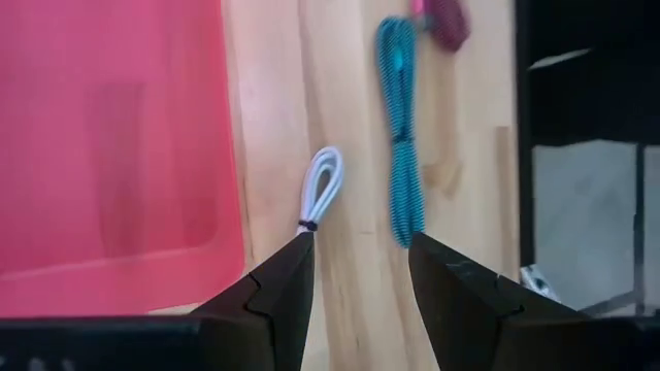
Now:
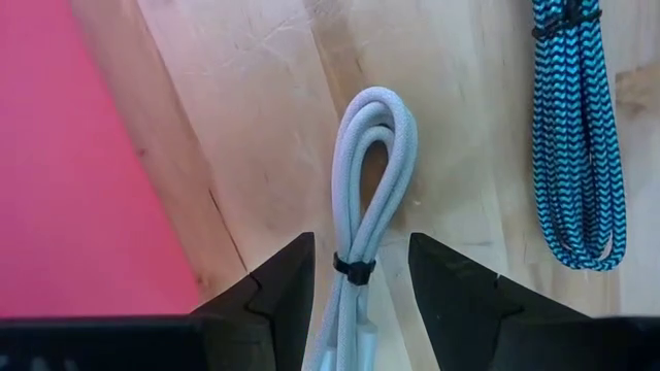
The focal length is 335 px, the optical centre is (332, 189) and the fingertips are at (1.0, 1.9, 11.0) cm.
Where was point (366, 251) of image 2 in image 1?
[316, 217]
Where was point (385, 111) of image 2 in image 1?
[332, 157]
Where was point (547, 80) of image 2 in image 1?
[395, 163]
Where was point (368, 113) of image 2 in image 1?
[325, 157]
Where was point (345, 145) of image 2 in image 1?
[313, 172]
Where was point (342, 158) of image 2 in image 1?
[311, 177]
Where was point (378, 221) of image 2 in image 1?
[322, 208]
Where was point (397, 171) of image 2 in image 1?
[334, 183]
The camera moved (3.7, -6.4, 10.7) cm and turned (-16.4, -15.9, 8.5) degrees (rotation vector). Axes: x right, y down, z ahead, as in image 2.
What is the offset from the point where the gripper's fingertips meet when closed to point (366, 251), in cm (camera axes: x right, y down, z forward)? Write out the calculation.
In image 1: (316, 217)
Lens distortion: small
With the camera's turn undone = (316, 217) rotated by (16.4, 15.9, -8.5) degrees = (408, 114)
Parallax in y = 114 - 251 = -137 px
Pixels from centre = 114 - 189 = -75 px
Depth = (focal length * move down - pixels from centre * move ahead) / parallax = (335 * (-6.4) - (-75) * 10.7) / (-137) = (-2144 - (-802.5)) / (-137) = -1341.5 / (-137) = 9.8 cm
Right of the camera = (x - centre x) * depth / focal length = (366 - 332) * 9.8 / 335 = 1.0 cm
Down from the camera = (y - centre y) * depth / focal length = (251 - 189) * 9.8 / 335 = 1.8 cm
From the fingertips = (right, down, depth) - fingertips = (1.0, 1.8, 9.8) - (1.0, 1.9, 11.0) = (0.0, -0.1, -1.2) cm
Would closing now pinch that exact spot? yes
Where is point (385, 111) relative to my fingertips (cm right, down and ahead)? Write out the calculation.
In image 1: (332, 157)
Lens distortion: small
With the camera's turn undone = (332, 157) rotated by (16.4, 15.9, -8.5) degrees = (418, 44)
Parallax in y = 44 - 111 = -67 px
Pixels from centre = 44 - 189 = -145 px
Depth = (focal length * move down - pixels from centre * move ahead) / parallax = (335 * (-6.4) - (-145) * 10.7) / (-67) = (-2144 - (-1551.5)) / (-67) = -592.5 / (-67) = 8.8 cm
Right of the camera = (x - centre x) * depth / focal length = (385 - 332) * 8.8 / 335 = 1.4 cm
Down from the camera = (y - centre y) * depth / focal length = (111 - 189) * 8.8 / 335 = -2.0 cm
From the fingertips = (right, down, depth) - fingertips = (1.4, -2.0, 8.8) - (1.0, 1.9, 11.0) = (0.4, -3.9, -2.2) cm
Would closing now pinch that exact spot? no
